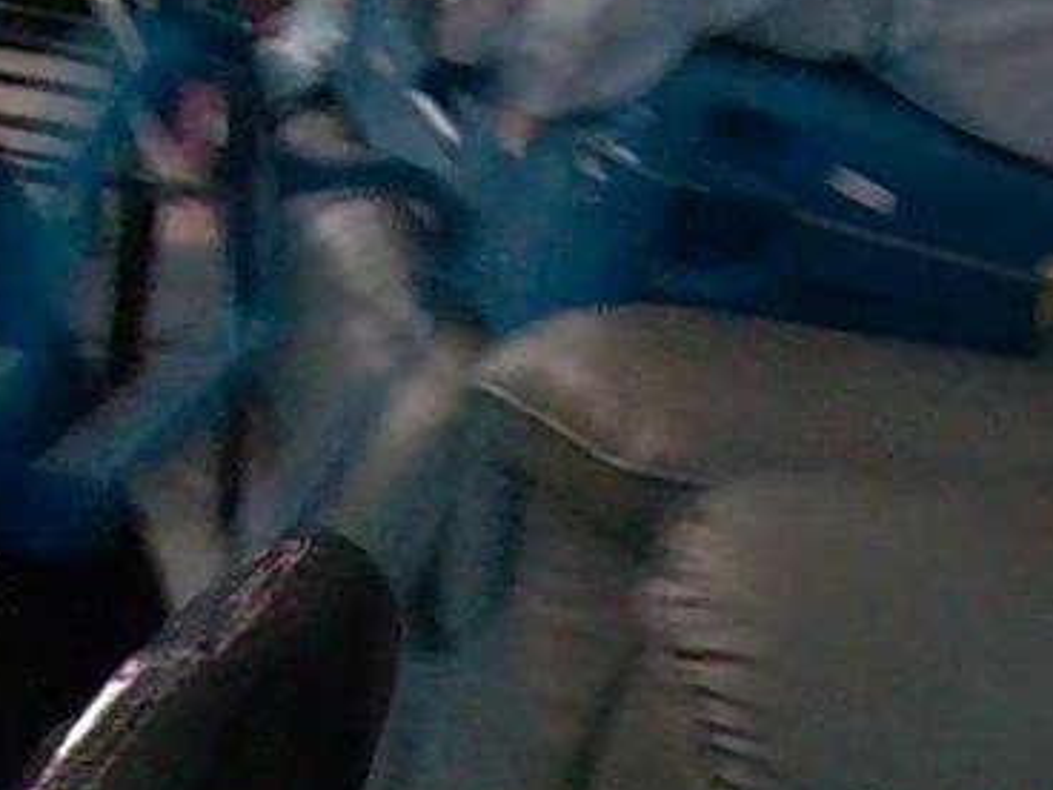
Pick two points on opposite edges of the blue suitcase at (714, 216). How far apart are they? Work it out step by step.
Physical size ≈ 63.4 cm
Endpoints: (344, 74), (1036, 340)
Size in the image = sqrt((1036 - 344)^2 + (340 - 74)^2) = 741 px
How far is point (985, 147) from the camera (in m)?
0.80
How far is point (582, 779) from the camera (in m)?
0.66
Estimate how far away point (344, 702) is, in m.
0.09
